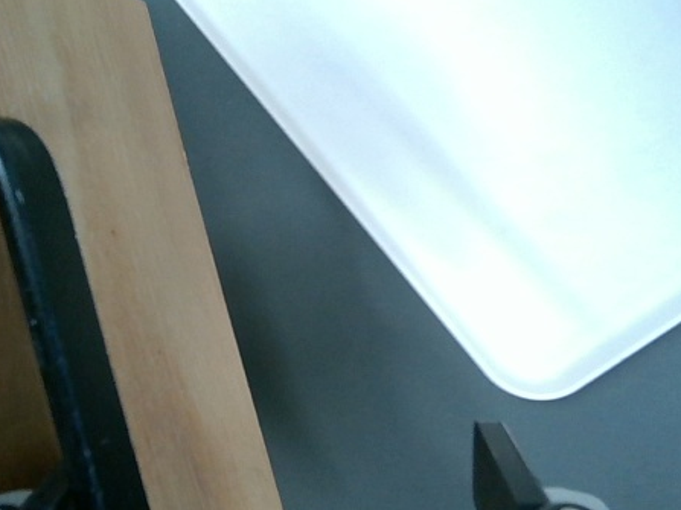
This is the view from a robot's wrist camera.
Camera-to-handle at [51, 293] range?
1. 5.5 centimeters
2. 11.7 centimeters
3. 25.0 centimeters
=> 2
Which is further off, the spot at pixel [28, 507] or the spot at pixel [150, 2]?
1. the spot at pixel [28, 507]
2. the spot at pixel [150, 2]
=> 2
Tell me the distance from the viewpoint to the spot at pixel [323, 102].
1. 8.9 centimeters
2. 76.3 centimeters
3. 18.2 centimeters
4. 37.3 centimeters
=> 4
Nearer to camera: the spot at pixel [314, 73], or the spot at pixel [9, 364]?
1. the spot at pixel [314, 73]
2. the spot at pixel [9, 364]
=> 2
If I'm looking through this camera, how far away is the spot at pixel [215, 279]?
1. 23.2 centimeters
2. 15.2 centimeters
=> 1
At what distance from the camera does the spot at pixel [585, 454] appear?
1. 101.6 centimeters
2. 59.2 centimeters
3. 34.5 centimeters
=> 3
